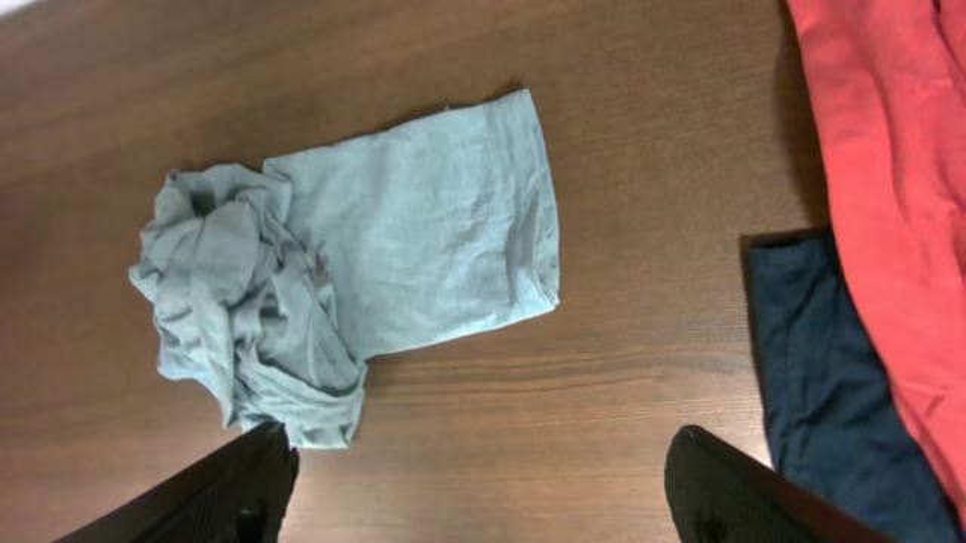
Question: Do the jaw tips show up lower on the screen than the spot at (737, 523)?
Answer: No.

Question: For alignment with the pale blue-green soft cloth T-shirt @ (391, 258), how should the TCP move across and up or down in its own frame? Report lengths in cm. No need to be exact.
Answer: The alignment correction needed for the pale blue-green soft cloth T-shirt @ (391, 258) in the tool frame is 7 cm to the left and 8 cm down.

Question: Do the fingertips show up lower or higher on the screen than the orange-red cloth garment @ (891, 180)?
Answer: The fingertips are lower in the picture.

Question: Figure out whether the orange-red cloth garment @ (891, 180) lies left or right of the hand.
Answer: Easy: right.

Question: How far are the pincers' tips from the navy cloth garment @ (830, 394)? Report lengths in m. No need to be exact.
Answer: It's 0.32 m.

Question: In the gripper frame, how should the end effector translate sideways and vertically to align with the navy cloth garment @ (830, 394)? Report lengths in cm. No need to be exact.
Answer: Aligning the claw with the navy cloth garment @ (830, 394) in the end effector's frame takes 23 cm to the right and 13 cm down.

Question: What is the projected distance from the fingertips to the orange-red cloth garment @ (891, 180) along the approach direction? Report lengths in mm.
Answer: The orange-red cloth garment @ (891, 180) is 206 mm ahead.

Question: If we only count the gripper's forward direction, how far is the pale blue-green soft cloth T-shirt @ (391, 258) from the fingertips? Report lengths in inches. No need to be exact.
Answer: Approximately 11 in.

